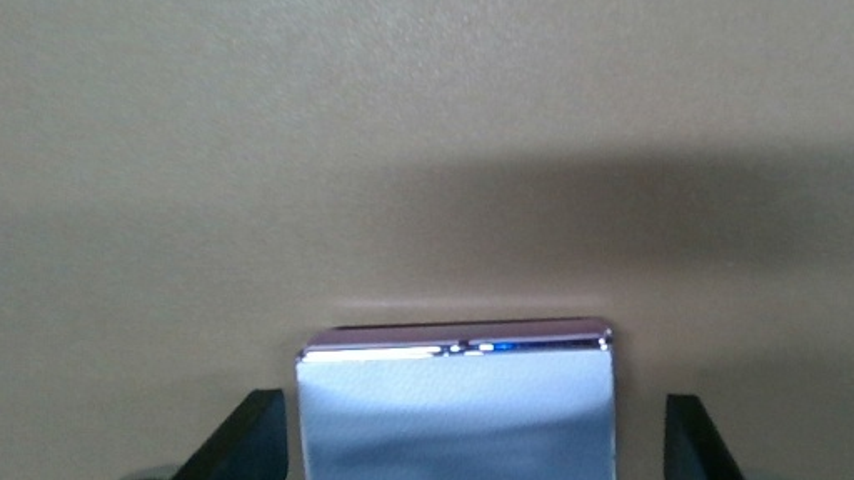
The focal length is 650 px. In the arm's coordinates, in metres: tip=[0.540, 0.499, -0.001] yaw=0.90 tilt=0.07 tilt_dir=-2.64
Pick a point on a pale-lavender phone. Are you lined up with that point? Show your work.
Pale-lavender phone: pixel (457, 442)
Where the gripper would land: (482, 410)
Offset right in the image ≈ -0.005 m
Offset up in the image ≈ -0.004 m
Image right, in the arm's axes = (cos(yaw), sin(yaw)) = (cos(0.90), sin(0.90)) = (0.622, 0.783)
Image up, in the arm's axes = (-sin(yaw), cos(yaw)) = (-0.783, 0.622)
Move = offset right × image right + offset up × image up = -0.005 × (0.622, 0.783) + (-0.004) × (-0.783, 0.622) = (0.000, -0.006) m
Goal = tip + move = (0.540, 0.499) + (0.000, -0.006) = (0.540, 0.493) m
Length of the move = √(0.000² + (-0.006)²) = 0.006 m
Lined up (within 0.02 m)? 0.006 < 0.02, so yes
